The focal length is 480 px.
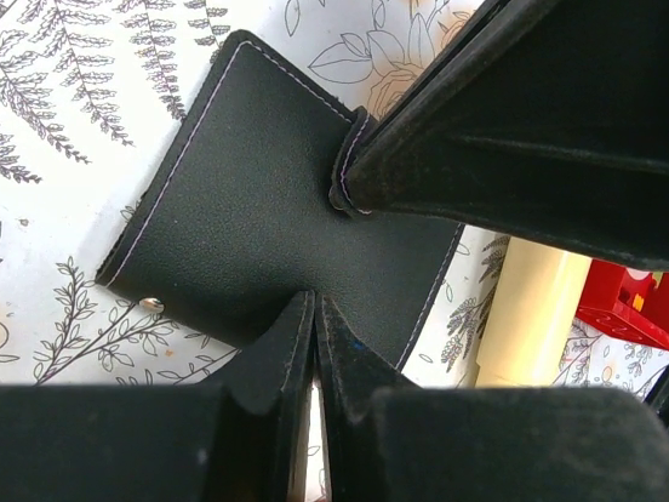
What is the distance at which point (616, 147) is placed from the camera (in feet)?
0.305

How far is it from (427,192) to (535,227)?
28mm

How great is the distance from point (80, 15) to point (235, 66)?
4.2 centimetres

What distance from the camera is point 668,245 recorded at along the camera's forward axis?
9.6cm

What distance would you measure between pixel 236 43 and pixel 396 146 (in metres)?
0.057

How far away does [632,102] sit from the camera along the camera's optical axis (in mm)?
90

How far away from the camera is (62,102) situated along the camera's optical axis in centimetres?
12.1

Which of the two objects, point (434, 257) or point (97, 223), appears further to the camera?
point (434, 257)

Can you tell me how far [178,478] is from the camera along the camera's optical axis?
3.5 centimetres

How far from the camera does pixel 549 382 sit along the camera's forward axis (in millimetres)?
195

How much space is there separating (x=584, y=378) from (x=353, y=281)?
0.174 meters

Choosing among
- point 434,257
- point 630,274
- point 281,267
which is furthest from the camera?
point 630,274

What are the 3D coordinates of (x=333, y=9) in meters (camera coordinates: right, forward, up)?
(0.000, 0.159, 0.082)

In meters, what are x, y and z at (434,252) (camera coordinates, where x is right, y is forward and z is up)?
(0.036, 0.173, -0.001)

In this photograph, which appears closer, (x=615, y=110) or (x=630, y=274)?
(x=615, y=110)

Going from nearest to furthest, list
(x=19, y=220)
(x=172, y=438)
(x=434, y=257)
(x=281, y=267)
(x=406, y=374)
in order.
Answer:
(x=172, y=438)
(x=406, y=374)
(x=19, y=220)
(x=281, y=267)
(x=434, y=257)

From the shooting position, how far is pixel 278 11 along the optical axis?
0.149 metres

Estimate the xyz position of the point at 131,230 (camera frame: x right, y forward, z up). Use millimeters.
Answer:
(-56, 129, 6)

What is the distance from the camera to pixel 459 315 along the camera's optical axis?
0.674 ft

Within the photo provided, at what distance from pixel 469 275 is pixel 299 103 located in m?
0.108

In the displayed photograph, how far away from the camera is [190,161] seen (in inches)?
5.20

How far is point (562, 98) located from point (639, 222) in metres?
0.032

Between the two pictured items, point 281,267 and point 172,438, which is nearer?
point 172,438
